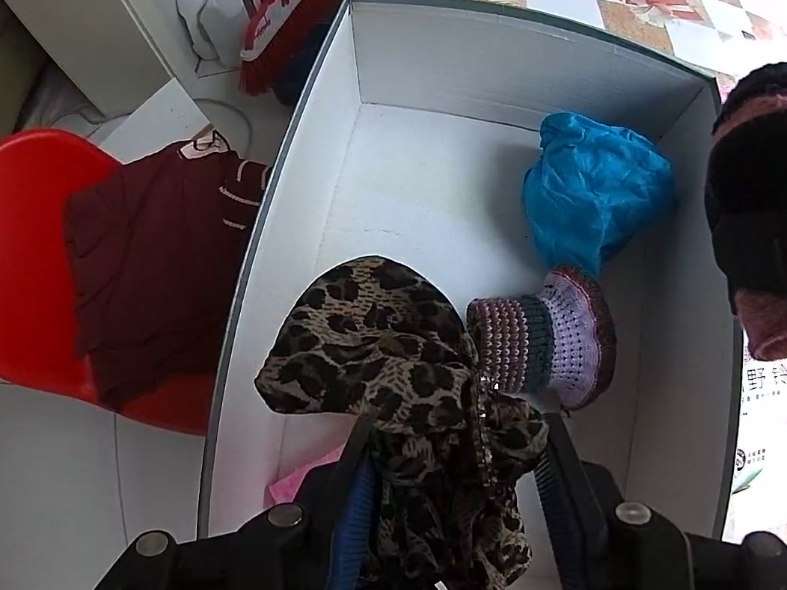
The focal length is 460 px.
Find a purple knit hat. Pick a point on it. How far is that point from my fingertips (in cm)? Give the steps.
Where the fingertips would meet: at (456, 431), depth ≈ 13.1 cm
Purple knit hat: at (553, 336), depth ≈ 21.4 cm
Ahead = object depth − fingertip depth = 21.4 − 13.1 = 8.3 cm
Right of the fingertips ≈ 4.6 cm
Down from the fingertips ≈ -2.3 cm
Distance = √(ahead² + right² + down²) = √(8.3² + 4.6² + (-2.3)²) = 9.8 cm
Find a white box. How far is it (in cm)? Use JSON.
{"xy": [413, 137], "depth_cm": 27.9}
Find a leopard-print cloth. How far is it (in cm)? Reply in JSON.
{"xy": [371, 343], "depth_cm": 10.1}
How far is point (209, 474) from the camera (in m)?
0.141
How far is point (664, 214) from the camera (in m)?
0.236
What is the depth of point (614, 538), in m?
0.073
